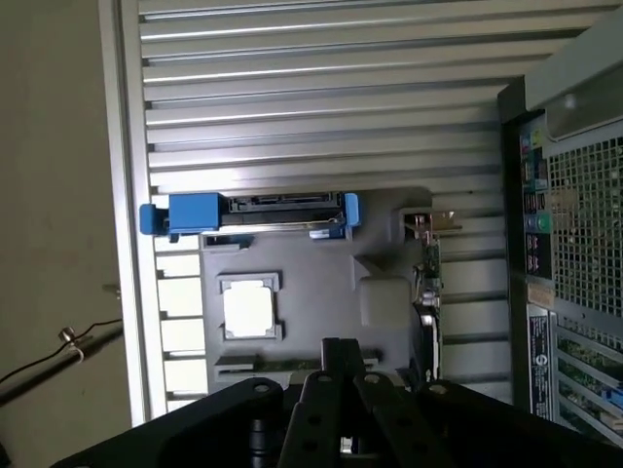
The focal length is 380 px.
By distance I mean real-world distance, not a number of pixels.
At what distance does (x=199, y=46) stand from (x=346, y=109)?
15.2cm

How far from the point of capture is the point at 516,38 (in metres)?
0.349

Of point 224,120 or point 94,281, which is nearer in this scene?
point 224,120

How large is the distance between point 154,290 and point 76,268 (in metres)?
1.066

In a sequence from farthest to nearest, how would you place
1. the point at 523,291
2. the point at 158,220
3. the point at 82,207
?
the point at 82,207
the point at 523,291
the point at 158,220

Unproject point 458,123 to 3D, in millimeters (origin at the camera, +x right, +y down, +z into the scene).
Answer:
(137, -107, 354)

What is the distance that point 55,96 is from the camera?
4.025 ft

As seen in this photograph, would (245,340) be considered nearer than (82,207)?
Yes

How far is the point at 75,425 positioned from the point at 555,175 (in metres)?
1.509

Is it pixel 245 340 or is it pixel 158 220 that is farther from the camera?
pixel 245 340

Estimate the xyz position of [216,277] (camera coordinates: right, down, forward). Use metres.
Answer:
(-0.085, 0.035, 0.345)

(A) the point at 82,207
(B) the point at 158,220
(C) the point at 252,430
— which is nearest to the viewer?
(C) the point at 252,430

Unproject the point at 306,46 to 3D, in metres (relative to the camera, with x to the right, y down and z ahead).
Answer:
(-0.004, -0.180, 0.357)

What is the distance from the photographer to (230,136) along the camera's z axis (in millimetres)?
360

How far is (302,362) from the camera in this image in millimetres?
353

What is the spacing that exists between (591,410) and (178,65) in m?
0.458

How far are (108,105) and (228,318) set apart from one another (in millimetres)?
230

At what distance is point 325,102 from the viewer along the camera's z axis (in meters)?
0.358

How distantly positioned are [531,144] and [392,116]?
120mm

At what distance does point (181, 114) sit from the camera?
360 millimetres

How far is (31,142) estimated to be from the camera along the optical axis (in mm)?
1237

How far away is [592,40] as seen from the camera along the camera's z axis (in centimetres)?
22.3

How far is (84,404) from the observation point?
48.78 inches
